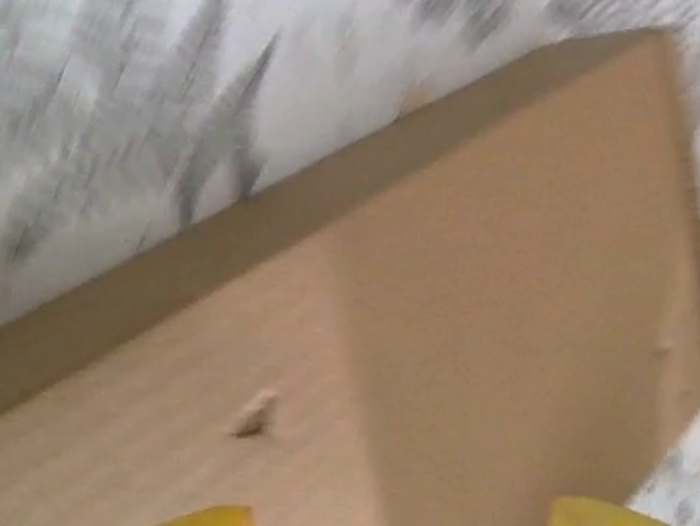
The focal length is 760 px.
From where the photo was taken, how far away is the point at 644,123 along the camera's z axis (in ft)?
0.82

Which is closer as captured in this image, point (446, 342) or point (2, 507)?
point (2, 507)

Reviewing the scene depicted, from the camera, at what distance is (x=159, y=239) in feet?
0.67

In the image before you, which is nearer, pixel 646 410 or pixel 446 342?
pixel 446 342

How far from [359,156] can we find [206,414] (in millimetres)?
96

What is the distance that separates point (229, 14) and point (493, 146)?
8.1 cm

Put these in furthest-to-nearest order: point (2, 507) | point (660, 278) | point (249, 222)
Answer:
point (660, 278) > point (249, 222) > point (2, 507)

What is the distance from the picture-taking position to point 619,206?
0.805 ft

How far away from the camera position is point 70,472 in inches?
5.56

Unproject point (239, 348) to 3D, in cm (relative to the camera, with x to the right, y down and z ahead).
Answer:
(-2.3, 1.8, 16.3)

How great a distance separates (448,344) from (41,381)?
0.340 ft

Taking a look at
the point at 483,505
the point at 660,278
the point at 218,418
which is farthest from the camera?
the point at 660,278

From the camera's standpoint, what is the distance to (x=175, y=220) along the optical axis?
0.675 ft

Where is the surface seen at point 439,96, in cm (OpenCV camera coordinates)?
(3.1, -5.8, 26.4)

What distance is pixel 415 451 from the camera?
201 millimetres

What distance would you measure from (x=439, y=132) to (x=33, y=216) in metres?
0.11

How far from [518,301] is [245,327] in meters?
0.09

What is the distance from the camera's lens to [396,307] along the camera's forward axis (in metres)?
0.19

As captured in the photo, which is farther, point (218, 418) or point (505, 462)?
point (505, 462)

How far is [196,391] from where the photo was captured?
0.16m

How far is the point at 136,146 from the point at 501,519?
151 mm

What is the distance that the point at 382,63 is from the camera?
0.808ft

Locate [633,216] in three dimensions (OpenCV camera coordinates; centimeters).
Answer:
(9.6, -1.6, 25.1)
